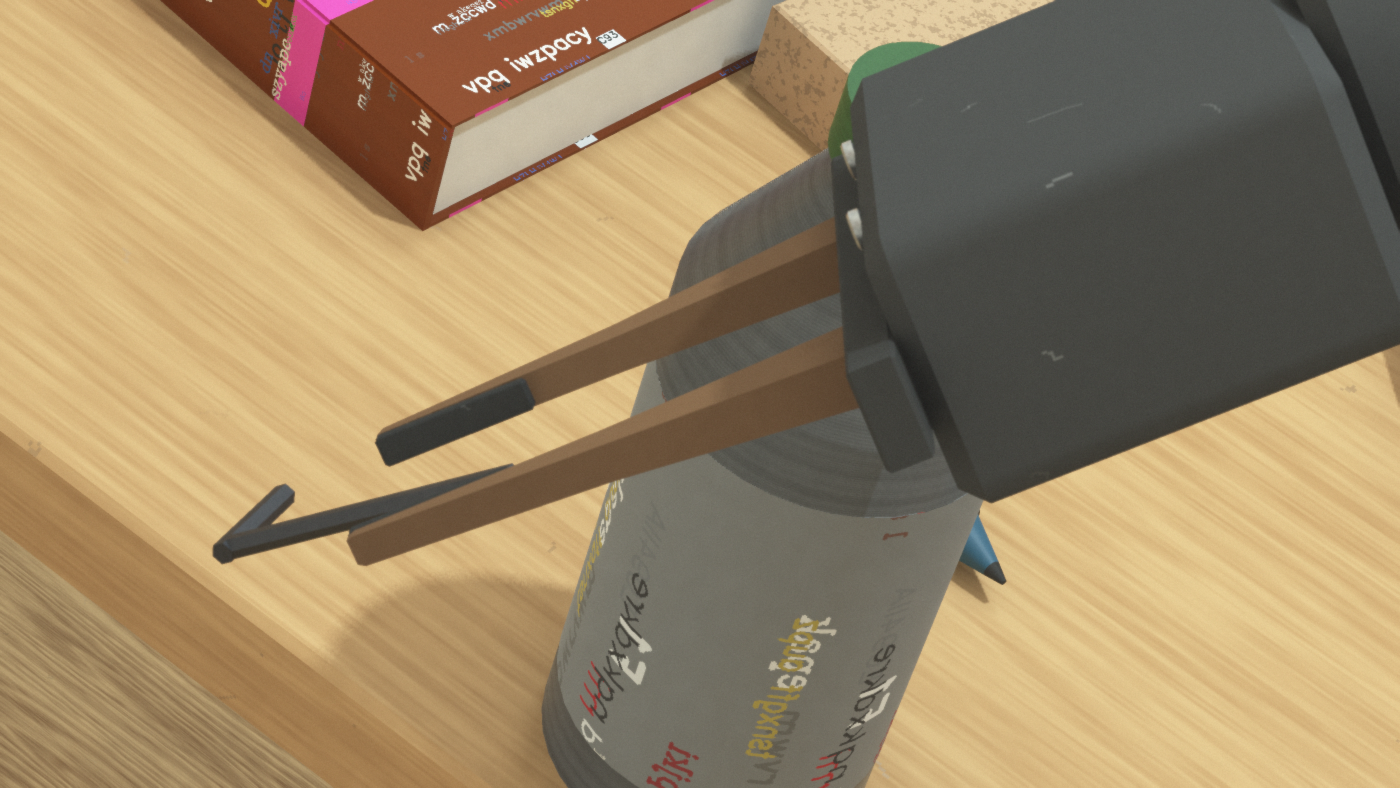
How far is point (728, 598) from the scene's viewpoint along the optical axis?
0.71 m

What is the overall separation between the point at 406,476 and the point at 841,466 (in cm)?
15.3

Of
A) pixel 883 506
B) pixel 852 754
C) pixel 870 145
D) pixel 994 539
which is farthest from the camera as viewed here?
pixel 994 539

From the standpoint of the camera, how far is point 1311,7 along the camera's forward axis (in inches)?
18.79

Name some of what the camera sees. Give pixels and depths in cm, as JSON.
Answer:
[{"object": "hex key", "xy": [316, 525], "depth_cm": 50.5}]

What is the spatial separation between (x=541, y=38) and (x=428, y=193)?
43 millimetres

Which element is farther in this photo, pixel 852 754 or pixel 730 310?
pixel 852 754

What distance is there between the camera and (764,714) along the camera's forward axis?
72.8 cm

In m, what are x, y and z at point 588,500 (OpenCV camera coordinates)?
(-0.023, 0.022, 0.819)

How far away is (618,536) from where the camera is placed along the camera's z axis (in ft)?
2.38

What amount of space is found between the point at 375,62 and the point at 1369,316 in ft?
1.40

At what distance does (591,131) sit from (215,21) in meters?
0.09

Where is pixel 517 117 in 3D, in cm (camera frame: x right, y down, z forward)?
(-3.9, -5.9, 86.6)

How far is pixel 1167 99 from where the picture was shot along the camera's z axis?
461 millimetres

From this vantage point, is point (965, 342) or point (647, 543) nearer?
point (965, 342)

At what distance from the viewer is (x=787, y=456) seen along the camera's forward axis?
26.93 inches

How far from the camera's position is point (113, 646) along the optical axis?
1.90 metres

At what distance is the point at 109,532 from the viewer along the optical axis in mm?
792
